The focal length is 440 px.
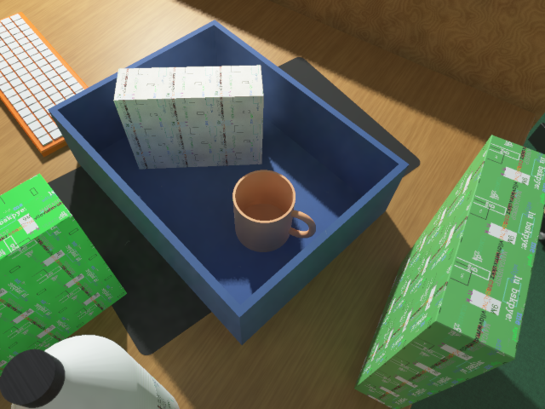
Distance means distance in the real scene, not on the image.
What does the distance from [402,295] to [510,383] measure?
1167mm

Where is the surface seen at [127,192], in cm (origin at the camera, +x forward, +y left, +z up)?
(54.1, 18.0, 1.5)

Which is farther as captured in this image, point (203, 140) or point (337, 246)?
point (203, 140)

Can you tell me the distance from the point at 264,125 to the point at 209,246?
0.808ft

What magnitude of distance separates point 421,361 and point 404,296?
0.373 ft

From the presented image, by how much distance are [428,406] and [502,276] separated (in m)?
1.199

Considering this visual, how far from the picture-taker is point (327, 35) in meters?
0.898

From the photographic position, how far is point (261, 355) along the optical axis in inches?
22.11

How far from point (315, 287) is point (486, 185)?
305 millimetres

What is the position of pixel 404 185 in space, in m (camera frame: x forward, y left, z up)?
(0.709, -0.215, 0.031)

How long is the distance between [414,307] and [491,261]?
0.092m

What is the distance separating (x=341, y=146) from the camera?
65.3cm

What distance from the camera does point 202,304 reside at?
59.3 centimetres

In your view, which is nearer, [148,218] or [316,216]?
[148,218]

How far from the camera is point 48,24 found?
88.3 centimetres

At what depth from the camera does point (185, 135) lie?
2.101 ft

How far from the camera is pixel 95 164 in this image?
0.580 meters

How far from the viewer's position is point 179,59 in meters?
0.710

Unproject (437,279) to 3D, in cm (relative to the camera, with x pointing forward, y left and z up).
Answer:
(35.2, -13.2, -6.1)

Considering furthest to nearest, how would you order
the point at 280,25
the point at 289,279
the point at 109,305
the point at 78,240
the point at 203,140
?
the point at 280,25 > the point at 203,140 > the point at 109,305 > the point at 289,279 > the point at 78,240

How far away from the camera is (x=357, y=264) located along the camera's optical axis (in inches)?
24.92

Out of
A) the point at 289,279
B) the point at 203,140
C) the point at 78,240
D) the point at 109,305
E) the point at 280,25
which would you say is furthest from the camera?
the point at 280,25

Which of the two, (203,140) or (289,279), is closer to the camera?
(289,279)
